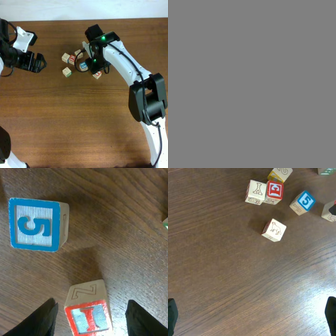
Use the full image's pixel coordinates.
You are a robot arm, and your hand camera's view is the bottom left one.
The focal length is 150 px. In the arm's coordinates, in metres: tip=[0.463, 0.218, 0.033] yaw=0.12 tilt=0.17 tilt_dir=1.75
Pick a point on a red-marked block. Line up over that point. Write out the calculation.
Red-marked block: pixel (88, 317)
Spot straight below the gripper: (90, 297)
Error right in the picture ≈ -0.002 m
Error up in the picture ≈ -0.013 m
Picture right, in the arm's axes = (cos(yaw), sin(yaw)) = (cos(0.12), sin(0.12)) = (0.993, 0.120)
Picture up, in the arm's axes = (-sin(yaw), cos(yaw)) = (-0.120, 0.993)
Move = error right × picture right + error up × picture up = -0.002 × (0.993, 0.120) + (-0.013) × (-0.120, 0.993) = (0.000, -0.013) m
Goal = tip + move = (0.463, 0.218) + (0.000, -0.013) = (0.463, 0.205) m
Length of the move = √(0.000² + (-0.013)²) = 0.013 m
Already lined up (within 0.02 m)? 0.013 < 0.02, so yes
